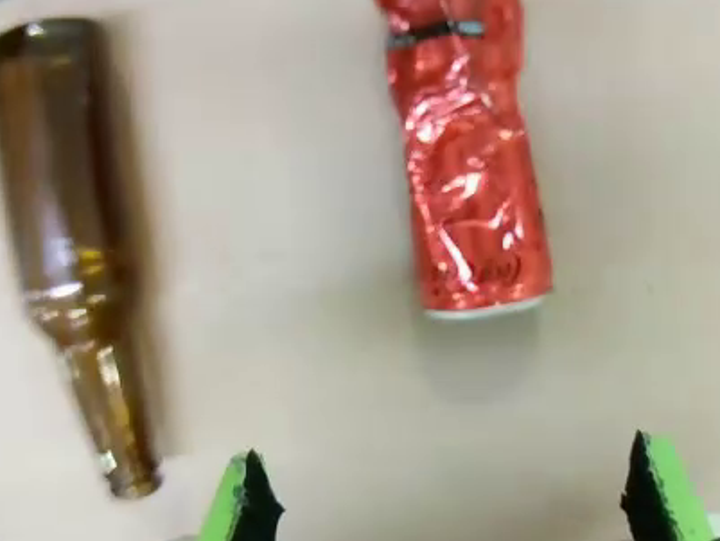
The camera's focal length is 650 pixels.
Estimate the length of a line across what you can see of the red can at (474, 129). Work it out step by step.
Actual size ≈ 4.0 cm
Opposite edges: (407, 140), (522, 122)
Apparent size = √((522 - 407)² + (140 - 122)²) = 116 px
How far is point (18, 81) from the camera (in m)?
0.198
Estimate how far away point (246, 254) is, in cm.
25.6
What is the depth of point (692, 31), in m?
0.246
